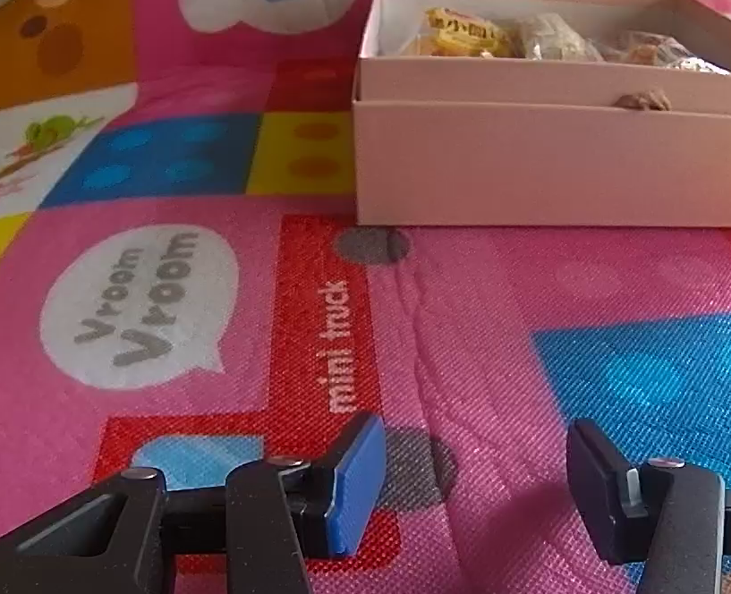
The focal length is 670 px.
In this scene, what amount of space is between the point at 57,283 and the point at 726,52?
0.331m

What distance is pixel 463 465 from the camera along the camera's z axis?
0.536ft

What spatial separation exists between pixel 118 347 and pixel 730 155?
0.232m

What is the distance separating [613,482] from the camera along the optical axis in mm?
100

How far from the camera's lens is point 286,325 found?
0.211 meters

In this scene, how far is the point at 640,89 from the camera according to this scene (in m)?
0.220

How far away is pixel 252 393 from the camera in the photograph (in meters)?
0.186

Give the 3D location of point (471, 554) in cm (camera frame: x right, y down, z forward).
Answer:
(2.2, 5.8, 14.2)

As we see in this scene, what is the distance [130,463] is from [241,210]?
131 millimetres

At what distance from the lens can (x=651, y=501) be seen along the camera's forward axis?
92 millimetres

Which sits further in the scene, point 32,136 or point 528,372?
point 32,136

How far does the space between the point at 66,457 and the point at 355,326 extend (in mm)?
97

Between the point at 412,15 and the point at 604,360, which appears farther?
the point at 412,15

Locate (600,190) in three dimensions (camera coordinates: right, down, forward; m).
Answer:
(0.089, -0.041, 0.241)

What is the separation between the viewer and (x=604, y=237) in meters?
0.247

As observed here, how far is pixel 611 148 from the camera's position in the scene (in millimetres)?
230

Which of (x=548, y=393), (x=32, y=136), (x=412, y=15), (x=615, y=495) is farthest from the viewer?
(x=32, y=136)
